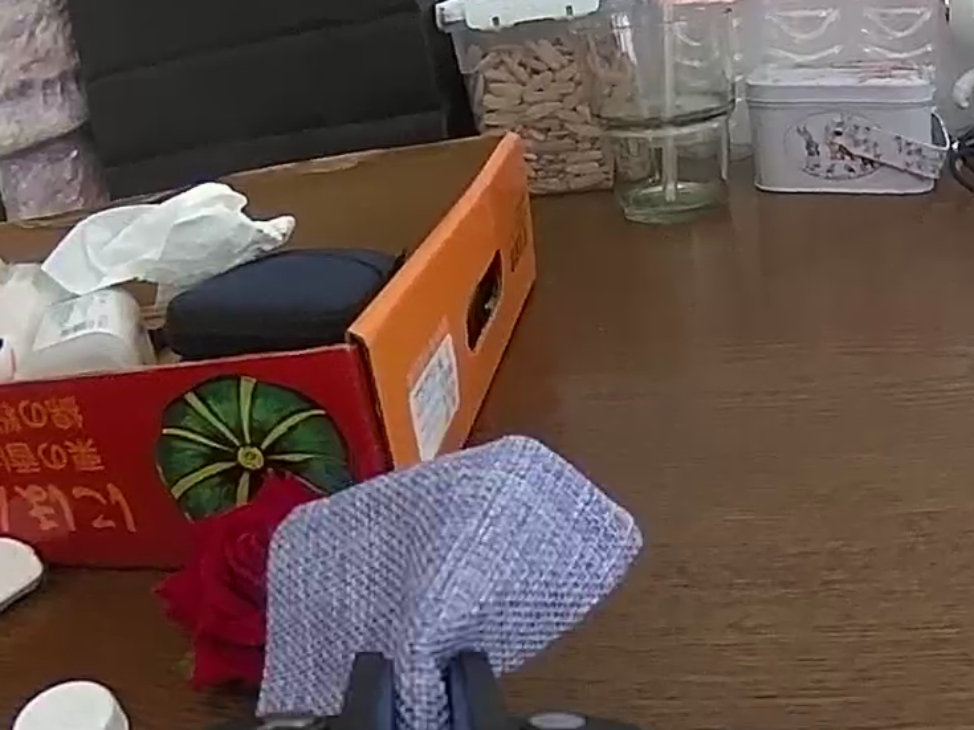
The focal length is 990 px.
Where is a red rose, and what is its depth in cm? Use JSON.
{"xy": [220, 588], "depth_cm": 23.6}
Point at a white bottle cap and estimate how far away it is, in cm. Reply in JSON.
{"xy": [73, 709], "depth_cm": 23.7}
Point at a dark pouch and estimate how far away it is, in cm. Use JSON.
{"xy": [280, 302], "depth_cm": 31.6}
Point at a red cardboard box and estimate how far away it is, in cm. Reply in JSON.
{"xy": [88, 469], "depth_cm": 28.6}
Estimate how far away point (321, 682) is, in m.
0.169
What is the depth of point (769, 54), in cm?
54.6
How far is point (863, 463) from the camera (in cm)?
27.7
